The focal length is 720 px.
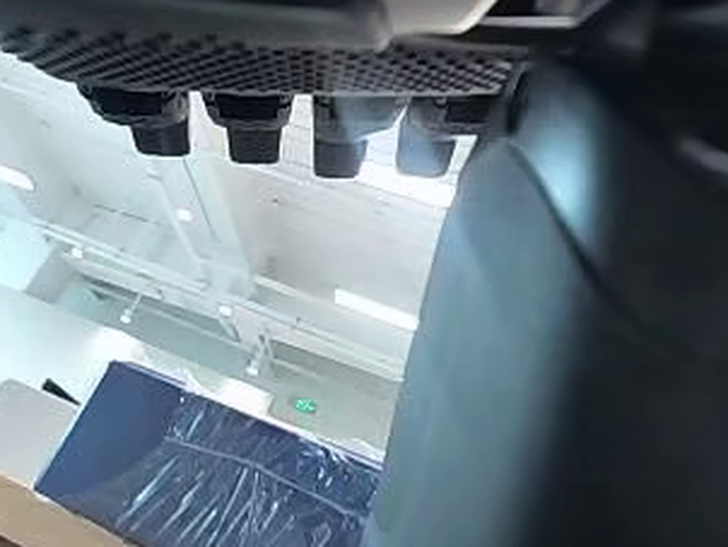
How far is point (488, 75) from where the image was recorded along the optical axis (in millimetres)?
69

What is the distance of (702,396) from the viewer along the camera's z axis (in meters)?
0.046

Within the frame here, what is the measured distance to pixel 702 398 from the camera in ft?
0.150

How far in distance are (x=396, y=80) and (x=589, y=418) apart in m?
0.040

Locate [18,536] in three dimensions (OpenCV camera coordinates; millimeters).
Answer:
(-111, 83, 231)

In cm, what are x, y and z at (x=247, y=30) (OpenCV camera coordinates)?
(-1.0, -2.0, 5.6)

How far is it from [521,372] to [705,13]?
0.089 ft

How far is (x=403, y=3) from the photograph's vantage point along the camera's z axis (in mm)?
52

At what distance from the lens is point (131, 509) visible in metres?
0.226

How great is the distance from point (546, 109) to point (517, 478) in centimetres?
2.6

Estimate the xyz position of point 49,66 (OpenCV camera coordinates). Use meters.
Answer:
(-0.038, -0.025, 0.082)

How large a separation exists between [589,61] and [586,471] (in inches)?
1.09

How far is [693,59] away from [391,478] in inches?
1.66

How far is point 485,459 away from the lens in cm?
5.4

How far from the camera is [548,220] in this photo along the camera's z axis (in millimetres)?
50

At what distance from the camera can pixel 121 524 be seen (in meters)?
0.224

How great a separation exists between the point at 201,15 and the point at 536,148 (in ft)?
0.090

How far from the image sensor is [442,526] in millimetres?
57
